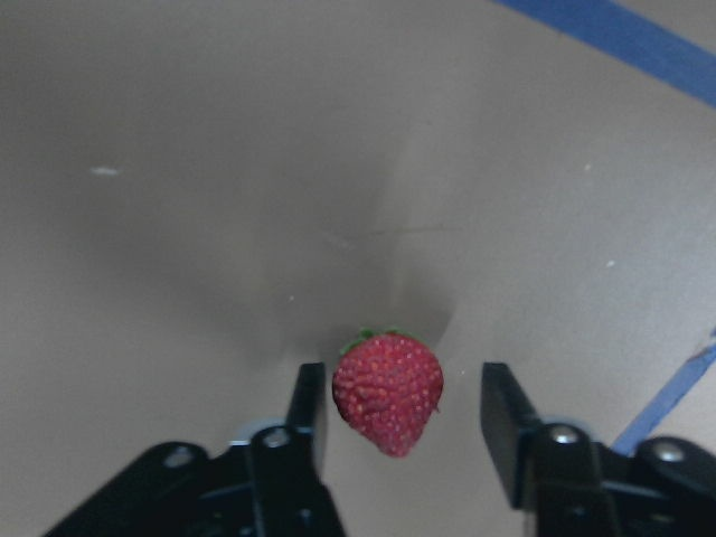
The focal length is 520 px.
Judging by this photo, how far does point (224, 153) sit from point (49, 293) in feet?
0.212

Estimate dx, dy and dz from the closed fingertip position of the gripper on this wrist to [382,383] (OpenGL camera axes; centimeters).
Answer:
(-0.7, 0.8, 2.1)

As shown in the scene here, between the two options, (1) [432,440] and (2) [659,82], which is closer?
(2) [659,82]

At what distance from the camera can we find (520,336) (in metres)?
0.161

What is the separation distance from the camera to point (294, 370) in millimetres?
162

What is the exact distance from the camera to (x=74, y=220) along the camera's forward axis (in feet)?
0.435

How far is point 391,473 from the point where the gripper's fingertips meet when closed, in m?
0.047

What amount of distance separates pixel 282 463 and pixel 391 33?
3.68 inches

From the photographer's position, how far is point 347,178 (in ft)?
0.431

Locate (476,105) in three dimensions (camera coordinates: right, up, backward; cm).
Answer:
(2.6, 3.8, -12.4)

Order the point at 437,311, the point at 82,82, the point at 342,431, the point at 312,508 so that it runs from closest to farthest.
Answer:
1. the point at 312,508
2. the point at 82,82
3. the point at 437,311
4. the point at 342,431

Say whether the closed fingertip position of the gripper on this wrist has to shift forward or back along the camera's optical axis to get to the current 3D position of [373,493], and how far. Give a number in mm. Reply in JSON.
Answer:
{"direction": "forward", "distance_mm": 35}

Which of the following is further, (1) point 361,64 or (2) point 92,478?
(2) point 92,478

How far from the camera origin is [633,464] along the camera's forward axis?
0.349 ft

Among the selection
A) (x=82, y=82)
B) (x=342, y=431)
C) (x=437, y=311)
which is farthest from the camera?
(x=342, y=431)

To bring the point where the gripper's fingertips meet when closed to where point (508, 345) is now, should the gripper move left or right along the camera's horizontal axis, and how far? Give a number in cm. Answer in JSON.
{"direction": "right", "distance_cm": 3.2}

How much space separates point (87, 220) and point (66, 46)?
42 mm

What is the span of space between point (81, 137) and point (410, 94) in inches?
3.06

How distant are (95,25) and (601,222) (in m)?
0.131

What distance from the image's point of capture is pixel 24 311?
0.145 m

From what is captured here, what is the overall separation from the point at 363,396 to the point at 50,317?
90mm

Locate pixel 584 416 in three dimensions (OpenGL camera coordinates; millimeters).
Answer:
(75, -52, -181)

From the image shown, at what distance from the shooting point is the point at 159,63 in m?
0.115

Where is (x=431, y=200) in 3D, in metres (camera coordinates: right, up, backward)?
(0.017, 0.017, -0.136)

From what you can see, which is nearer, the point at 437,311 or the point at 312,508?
the point at 312,508

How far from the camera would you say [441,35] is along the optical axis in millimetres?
116

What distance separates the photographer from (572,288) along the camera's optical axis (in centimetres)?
15.3
